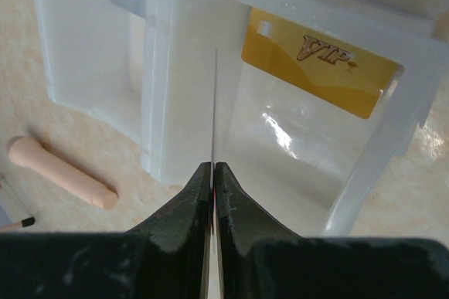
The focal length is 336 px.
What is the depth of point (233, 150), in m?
0.28
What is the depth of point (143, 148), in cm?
21.9
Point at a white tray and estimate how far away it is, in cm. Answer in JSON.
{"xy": [158, 49], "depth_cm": 17.3}
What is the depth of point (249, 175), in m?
0.28
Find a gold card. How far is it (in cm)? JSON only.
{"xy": [316, 65], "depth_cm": 18.9}
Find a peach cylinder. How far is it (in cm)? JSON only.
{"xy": [61, 173], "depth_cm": 47.3}
